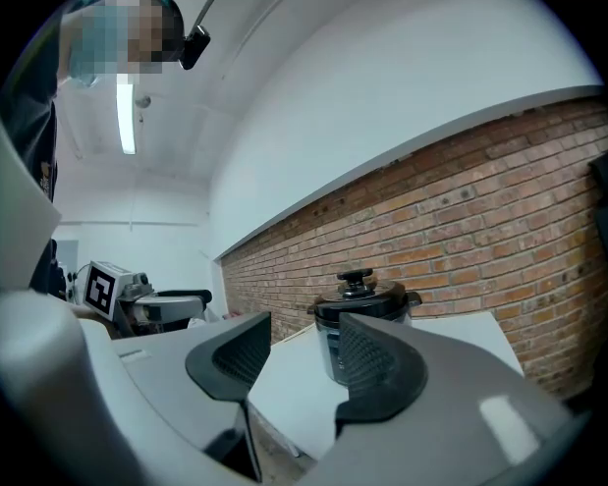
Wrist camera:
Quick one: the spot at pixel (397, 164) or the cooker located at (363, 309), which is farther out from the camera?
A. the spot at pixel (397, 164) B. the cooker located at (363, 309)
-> A. the spot at pixel (397, 164)
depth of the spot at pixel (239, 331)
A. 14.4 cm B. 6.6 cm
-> B. 6.6 cm
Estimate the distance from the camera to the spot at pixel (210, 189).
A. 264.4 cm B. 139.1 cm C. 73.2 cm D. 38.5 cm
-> A. 264.4 cm
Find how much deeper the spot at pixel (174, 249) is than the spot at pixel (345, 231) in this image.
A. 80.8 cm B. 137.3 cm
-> B. 137.3 cm
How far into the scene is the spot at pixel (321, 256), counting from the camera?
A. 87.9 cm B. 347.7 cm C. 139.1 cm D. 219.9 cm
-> A. 87.9 cm
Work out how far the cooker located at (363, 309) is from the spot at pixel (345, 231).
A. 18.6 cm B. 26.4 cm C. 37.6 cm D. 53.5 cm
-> D. 53.5 cm
